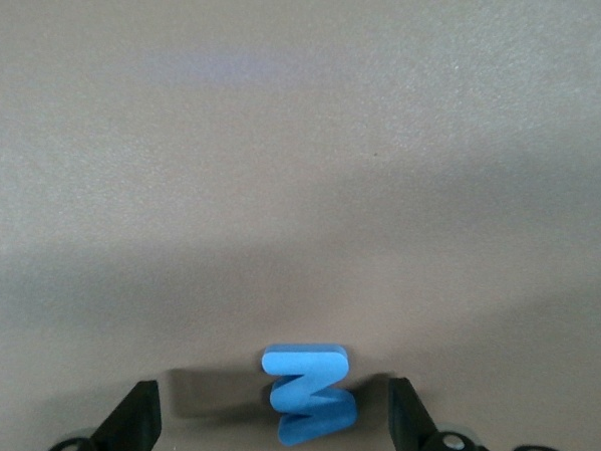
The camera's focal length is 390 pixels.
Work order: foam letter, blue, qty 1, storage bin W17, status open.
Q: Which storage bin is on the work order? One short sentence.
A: The storage bin on the work order is W17.
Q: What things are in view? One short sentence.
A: A blue letter-shaped piece, two black gripper fingers and a plain greyish-beige surface are in view.
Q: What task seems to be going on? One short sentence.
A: The gripper seems to be lining up to pick up a blue letter-shaped piece.
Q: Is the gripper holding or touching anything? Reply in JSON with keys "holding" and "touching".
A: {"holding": null, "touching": null}
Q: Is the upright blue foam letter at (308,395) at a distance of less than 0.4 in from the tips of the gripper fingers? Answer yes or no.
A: no
